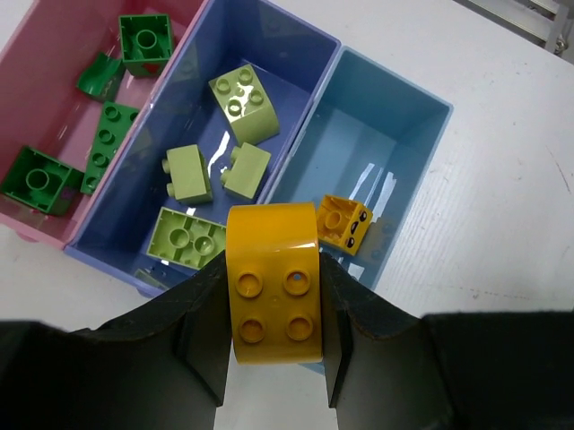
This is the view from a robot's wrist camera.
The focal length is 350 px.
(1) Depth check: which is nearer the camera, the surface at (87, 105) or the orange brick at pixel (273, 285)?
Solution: orange brick at pixel (273, 285)
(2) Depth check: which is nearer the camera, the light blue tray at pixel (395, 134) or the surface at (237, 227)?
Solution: surface at (237, 227)
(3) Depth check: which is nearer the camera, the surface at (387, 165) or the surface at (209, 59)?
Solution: surface at (209, 59)
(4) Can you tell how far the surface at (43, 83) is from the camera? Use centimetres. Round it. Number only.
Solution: 20
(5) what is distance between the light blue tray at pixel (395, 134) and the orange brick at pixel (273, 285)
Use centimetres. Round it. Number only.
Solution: 18
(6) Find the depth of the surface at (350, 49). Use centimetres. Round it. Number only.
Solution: 19
